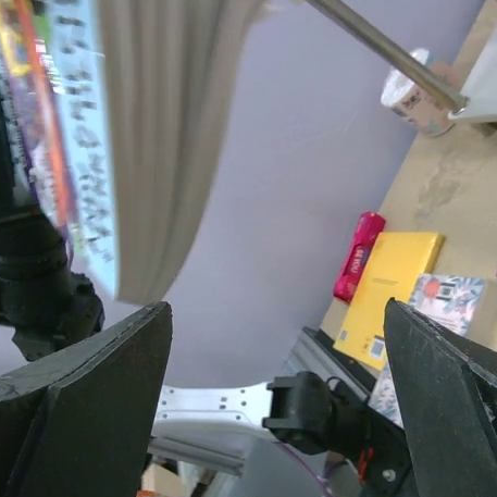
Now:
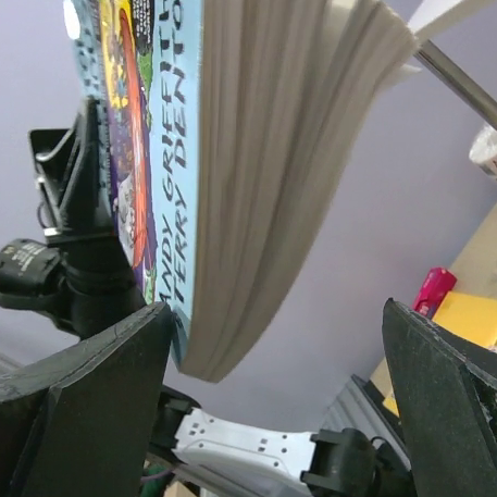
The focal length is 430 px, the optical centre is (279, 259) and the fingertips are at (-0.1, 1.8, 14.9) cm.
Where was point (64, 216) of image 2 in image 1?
out of view
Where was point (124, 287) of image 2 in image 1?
[54, 268]
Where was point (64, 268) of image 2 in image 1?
out of view
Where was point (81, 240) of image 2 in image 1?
[1, 223]
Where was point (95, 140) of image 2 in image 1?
[0, 118]
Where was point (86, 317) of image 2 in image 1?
[18, 304]
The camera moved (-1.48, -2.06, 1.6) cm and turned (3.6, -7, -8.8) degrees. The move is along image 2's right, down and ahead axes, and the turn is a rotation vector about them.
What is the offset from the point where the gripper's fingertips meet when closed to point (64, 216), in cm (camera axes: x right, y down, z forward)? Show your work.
In image 1: out of view, so can't triangulate
Estimated depth: about 26.2 cm
Right of the camera = (x - centre x) * depth / focal length = (64 - 279) * 26.2 / 430 = -13.1 cm
Down from the camera = (y - centre y) * depth / focal length = (216 - 259) * 26.2 / 430 = -2.6 cm
Offset = (right, down, depth) - fingertips = (-13.1, -2.6, 26.2) - (-0.1, 1.8, 14.9) = (-13.0, -4.4, 11.3) cm
Would the fingertips close on that exact spot? no
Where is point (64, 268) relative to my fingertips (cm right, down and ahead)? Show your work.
In image 1: out of view, so can't triangulate
Estimated depth: about 35.1 cm
Right of the camera: about -17.7 cm
Down from the camera: about 0.7 cm
Offset = (right, down, depth) - fingertips = (-17.7, 0.7, 35.1) - (-0.1, 1.8, 14.9) = (-17.6, -1.1, 20.2) cm
Would the fingertips close on that exact spot? no
